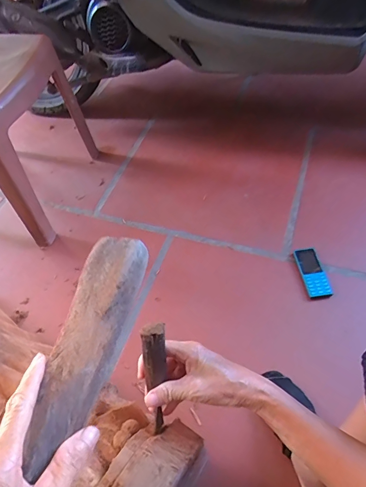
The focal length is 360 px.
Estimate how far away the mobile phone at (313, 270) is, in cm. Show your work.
Opposite edges: (303, 249), (322, 298)
Actual size across the view ≈ 11.9 cm
Size in pixels = √((322 - 303)² + (298 - 249)²) = 53 px
Depth = focal length × actual size / size in pixels = 360 × 11.9 / 53 = 80.8 cm
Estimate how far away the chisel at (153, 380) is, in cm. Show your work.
Opposite edges: (152, 324), (158, 434)
Actual size across the view ≈ 12.8 cm
Size in pixels = √((158 - 152)² + (434 - 324)²) = 110 px
Depth = focal length × actual size / size in pixels = 360 × 12.8 / 110 = 41.9 cm
